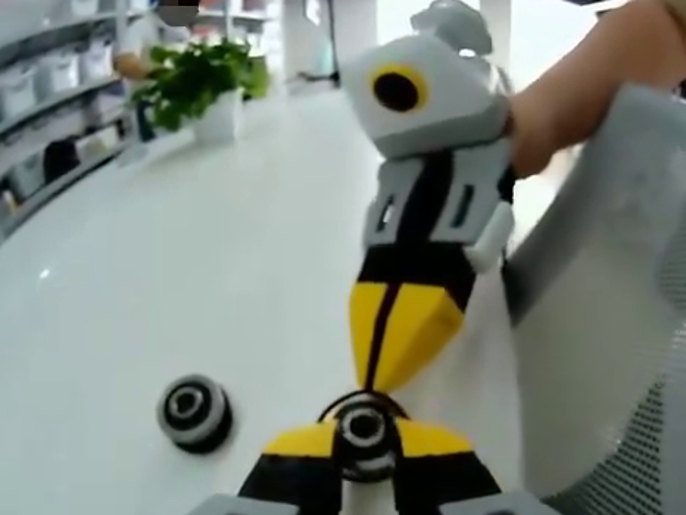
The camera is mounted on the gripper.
(1) Work out whether the spot at pixel (448, 428) or the spot at pixel (510, 296) is the more distant one.
Solution: the spot at pixel (510, 296)
(2) Which one is farther, camera-wise: the spot at pixel (465, 16) or the spot at pixel (202, 358)?
Solution: the spot at pixel (202, 358)
(3) Quick check: how far is the spot at pixel (267, 246) from the spot at pixel (465, 16) in cm?
Solution: 24.4 cm
(4) Determine whether the spot at pixel (267, 246) or the spot at pixel (227, 477) is closer to the camera.
Solution: the spot at pixel (227, 477)
